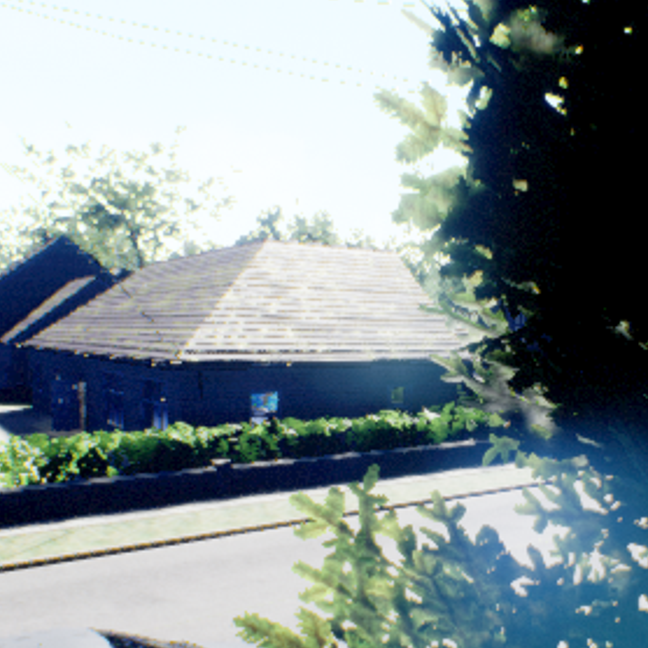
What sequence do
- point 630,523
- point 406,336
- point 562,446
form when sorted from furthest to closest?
point 406,336 → point 630,523 → point 562,446

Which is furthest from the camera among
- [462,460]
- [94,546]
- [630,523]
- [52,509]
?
[462,460]

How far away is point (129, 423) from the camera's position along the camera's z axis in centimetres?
2764

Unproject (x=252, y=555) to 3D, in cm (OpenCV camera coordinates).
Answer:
(-134, 462, 1475)

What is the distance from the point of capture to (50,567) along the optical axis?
14.6 m

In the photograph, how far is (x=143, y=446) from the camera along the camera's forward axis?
19785mm

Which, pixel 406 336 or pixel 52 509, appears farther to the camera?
pixel 406 336

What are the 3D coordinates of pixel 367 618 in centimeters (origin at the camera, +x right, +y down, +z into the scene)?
(22, 148, 361)

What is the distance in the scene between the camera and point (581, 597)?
389 cm

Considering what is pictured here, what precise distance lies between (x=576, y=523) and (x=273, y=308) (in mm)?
21528

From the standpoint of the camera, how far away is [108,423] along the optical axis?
3021 centimetres

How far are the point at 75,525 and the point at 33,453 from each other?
8.94 feet

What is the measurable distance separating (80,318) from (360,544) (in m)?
39.1

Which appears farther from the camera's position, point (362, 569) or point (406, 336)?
point (406, 336)

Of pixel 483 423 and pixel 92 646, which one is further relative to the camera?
pixel 483 423

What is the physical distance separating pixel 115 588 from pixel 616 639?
12.3 metres

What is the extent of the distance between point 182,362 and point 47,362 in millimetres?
21005

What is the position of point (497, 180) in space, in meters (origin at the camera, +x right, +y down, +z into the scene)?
(0.68, -0.54, 2.89)

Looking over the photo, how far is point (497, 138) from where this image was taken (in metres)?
2.85

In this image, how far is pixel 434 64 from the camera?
3.51m

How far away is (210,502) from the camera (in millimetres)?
19203

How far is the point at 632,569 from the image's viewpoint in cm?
455

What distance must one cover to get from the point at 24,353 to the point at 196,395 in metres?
32.0
